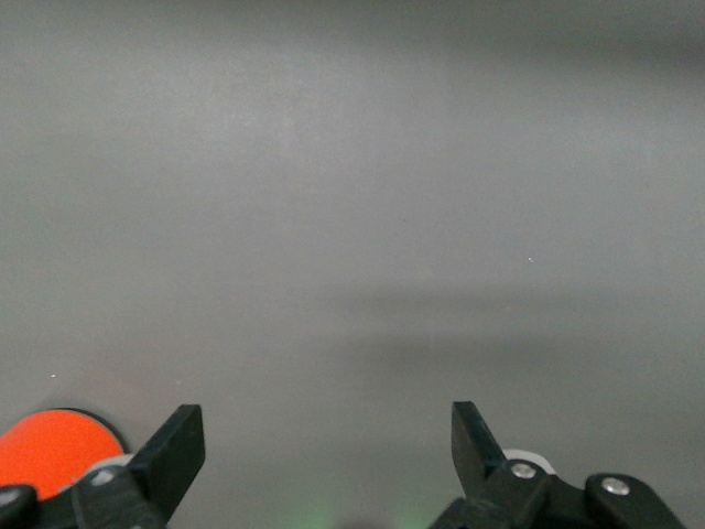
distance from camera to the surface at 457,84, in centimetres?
The camera is separated from the surface at 457,84 by 56.4 centimetres.

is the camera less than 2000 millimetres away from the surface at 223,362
yes

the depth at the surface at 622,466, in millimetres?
The surface at 622,466 sits 682 millimetres from the camera.

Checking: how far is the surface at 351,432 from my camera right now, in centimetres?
The depth of the surface at 351,432 is 66.1 centimetres.

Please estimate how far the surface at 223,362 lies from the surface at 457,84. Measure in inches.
Taking depth into account, the surface at 223,362 and the surface at 457,84 are 20.2 inches apart.

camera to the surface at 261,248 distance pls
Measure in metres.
Looking through the camera, the surface at 261,248 is about 0.603 metres away.

